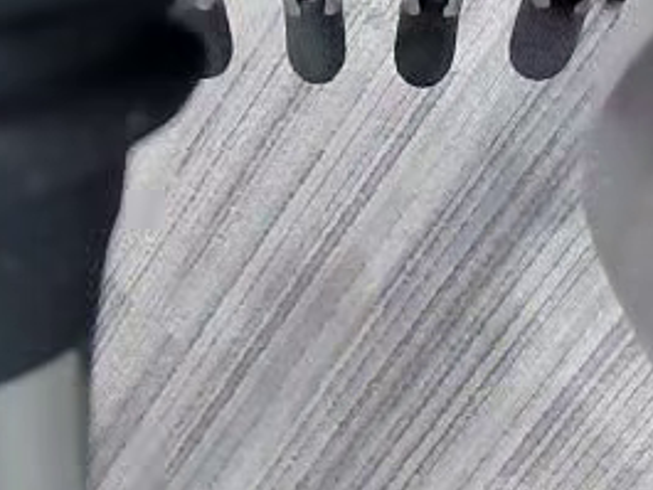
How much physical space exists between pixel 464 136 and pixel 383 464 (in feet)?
0.876

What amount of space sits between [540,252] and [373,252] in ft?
0.418

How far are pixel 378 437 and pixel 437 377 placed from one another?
0.069 metres

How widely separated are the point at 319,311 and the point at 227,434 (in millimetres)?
134

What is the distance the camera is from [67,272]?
0.216 feet

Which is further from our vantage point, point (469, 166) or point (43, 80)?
point (469, 166)

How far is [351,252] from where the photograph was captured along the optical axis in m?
0.598

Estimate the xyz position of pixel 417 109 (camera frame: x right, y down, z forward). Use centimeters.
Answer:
(7.2, -10.7, 58.2)

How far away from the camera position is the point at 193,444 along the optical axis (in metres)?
0.641

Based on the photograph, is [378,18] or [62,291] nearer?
[62,291]

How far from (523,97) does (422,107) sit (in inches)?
2.99

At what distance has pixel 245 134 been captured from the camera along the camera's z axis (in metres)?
0.618

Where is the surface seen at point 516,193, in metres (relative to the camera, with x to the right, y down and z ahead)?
(0.143, -0.039, 0.564)

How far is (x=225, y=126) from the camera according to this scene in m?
0.621

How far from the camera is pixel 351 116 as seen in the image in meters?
0.595

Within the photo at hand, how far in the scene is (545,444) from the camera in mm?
566

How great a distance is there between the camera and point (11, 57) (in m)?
0.051

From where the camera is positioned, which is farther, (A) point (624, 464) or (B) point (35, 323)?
(A) point (624, 464)

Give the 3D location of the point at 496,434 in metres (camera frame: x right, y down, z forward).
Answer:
(0.129, 0.144, 0.575)

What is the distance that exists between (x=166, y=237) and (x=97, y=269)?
1.900ft

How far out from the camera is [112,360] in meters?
0.657
